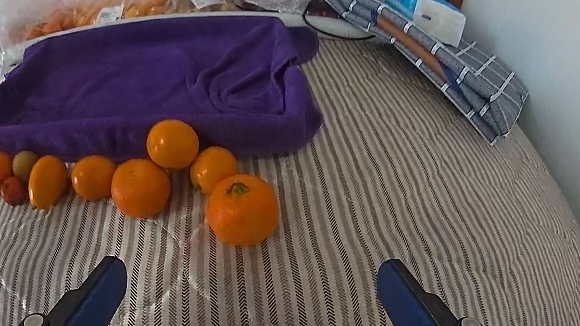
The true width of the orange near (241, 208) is 4.1 centimeters.
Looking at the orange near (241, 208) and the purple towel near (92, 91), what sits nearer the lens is the orange.
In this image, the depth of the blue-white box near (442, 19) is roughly 31.3 centimeters.
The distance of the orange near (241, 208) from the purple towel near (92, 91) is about 23.0 centimeters.
